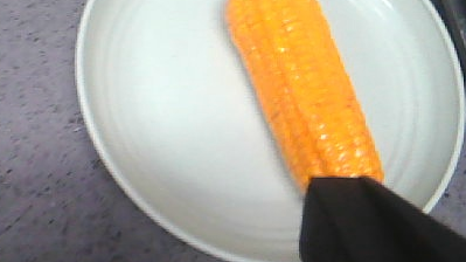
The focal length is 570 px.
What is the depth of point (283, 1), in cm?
28.4
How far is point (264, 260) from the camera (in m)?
0.247
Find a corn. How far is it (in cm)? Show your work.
Pixel: (299, 89)
Endpoints: (258, 101), (344, 65)
Apparent size = sqrt((344 - 258)**2 + (101 - 65)**2) = 93 px
Physical size ~ 4.5 cm
Distance from the camera = focal length * physical size / apparent size = 570 * 4.5 / 93 = 27.6 cm
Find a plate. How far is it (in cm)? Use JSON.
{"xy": [138, 128], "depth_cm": 28.6}
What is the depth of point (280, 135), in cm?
27.8
